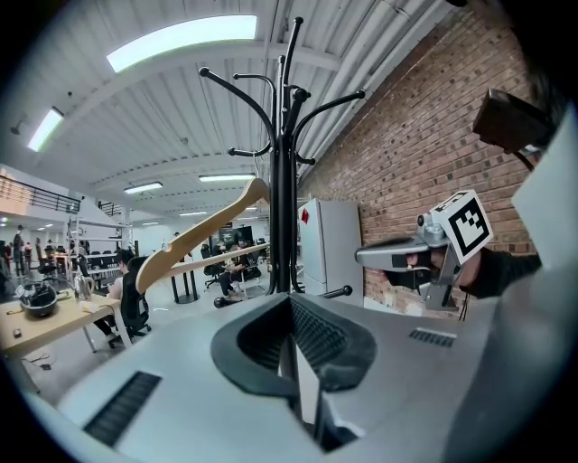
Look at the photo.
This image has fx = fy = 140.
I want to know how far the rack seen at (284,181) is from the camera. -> 0.263 meters, roughly.
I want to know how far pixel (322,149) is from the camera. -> 2.060 meters, roughly.
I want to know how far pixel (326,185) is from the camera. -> 2.223 meters, roughly.
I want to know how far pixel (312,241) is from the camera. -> 1.471 meters, roughly.
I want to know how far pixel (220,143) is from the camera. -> 2.162 meters, roughly.
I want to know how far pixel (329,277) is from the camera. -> 1.309 meters, roughly.
